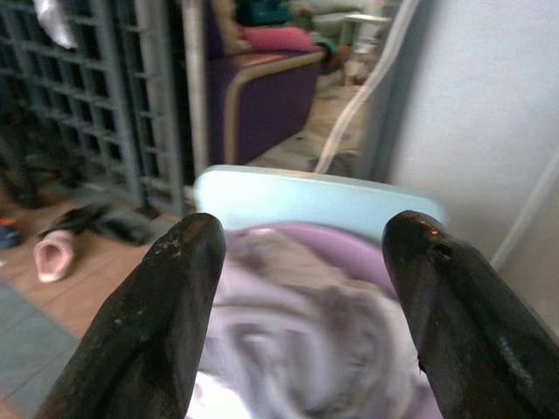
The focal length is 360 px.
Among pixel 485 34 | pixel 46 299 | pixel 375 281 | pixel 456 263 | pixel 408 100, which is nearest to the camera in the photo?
pixel 456 263

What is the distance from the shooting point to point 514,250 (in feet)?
2.30

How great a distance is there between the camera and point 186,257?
0.07 meters

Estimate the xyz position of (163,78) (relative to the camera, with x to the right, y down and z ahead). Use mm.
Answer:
(-351, -379, 1040)

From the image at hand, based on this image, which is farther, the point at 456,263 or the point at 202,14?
the point at 202,14

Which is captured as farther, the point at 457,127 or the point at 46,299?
the point at 46,299

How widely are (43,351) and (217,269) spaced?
1.06 meters

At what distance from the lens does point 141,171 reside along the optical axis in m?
1.31

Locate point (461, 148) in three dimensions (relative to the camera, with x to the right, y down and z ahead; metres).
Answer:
(0.373, -0.126, 0.747)

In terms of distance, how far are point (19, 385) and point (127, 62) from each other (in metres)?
0.92

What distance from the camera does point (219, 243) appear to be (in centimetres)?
10.1

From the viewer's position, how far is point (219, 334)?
27.8 cm

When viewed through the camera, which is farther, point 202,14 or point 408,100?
point 202,14

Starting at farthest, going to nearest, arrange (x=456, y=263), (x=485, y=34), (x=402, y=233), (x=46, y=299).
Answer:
(x=46, y=299) → (x=485, y=34) → (x=402, y=233) → (x=456, y=263)

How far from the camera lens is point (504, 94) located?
0.66 meters

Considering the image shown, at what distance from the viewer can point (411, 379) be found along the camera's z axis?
313 millimetres

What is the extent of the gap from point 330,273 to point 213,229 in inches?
13.02

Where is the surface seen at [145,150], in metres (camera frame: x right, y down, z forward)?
(-0.487, -0.204, 1.254)

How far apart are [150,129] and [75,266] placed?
0.51 metres

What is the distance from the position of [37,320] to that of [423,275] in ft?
3.84

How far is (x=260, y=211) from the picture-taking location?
19.64 inches

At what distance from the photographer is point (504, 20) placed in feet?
2.00

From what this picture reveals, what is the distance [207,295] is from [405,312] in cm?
5.1
